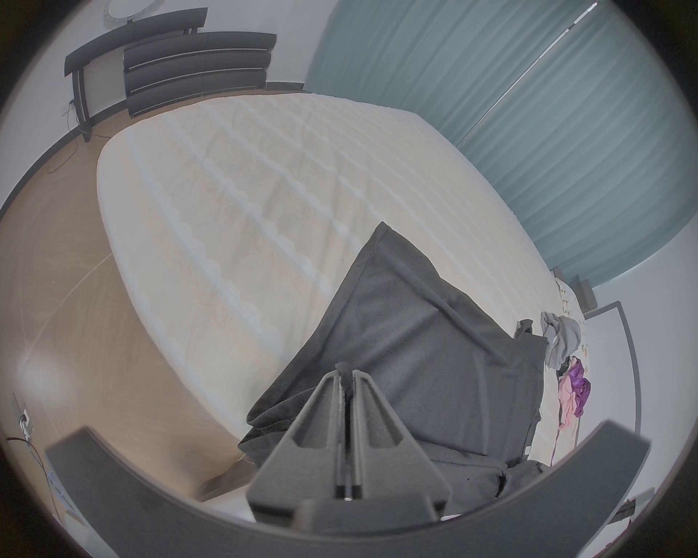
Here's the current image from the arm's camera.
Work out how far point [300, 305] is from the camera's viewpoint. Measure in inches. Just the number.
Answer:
7.2
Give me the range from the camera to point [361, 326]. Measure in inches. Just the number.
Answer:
7.7
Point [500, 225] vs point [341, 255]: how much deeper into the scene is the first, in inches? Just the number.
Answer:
14.8
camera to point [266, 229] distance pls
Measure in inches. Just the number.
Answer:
7.8
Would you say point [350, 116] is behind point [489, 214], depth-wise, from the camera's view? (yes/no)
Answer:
no
